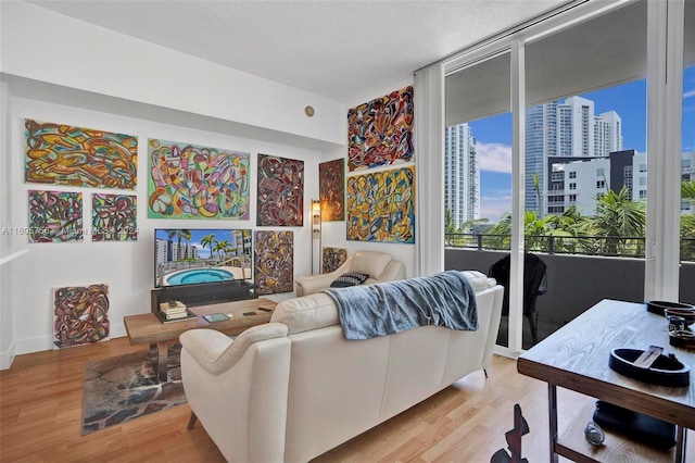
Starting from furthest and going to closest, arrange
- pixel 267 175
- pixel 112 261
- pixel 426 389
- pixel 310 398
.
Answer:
pixel 267 175 → pixel 112 261 → pixel 426 389 → pixel 310 398

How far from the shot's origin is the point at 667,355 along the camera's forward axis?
3.59 feet

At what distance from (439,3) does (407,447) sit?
3220 mm

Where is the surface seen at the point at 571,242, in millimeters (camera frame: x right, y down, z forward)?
(2406, 122, 3607)

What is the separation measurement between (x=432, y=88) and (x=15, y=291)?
185 inches

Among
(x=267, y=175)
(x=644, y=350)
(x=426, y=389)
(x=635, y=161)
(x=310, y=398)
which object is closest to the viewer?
(x=644, y=350)

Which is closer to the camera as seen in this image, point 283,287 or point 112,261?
point 112,261

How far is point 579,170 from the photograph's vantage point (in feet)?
10.7

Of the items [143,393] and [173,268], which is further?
[173,268]

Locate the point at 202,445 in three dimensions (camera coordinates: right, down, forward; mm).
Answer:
(-809, 1191, 1876)

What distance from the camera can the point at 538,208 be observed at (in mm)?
3486

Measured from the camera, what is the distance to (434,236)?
3.84 metres

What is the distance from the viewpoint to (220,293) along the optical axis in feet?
13.4

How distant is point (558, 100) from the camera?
3.45 metres

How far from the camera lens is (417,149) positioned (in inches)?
157

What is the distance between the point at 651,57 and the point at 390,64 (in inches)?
90.5

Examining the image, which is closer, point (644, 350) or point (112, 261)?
point (644, 350)

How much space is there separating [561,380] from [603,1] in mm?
3156

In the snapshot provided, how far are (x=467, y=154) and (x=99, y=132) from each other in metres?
4.14

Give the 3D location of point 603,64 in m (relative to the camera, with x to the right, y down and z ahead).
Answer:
(2.42, -1.58, 3.19)

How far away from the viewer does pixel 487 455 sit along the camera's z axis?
5.88ft

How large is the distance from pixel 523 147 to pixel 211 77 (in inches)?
135

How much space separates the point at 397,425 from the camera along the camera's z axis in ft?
6.72
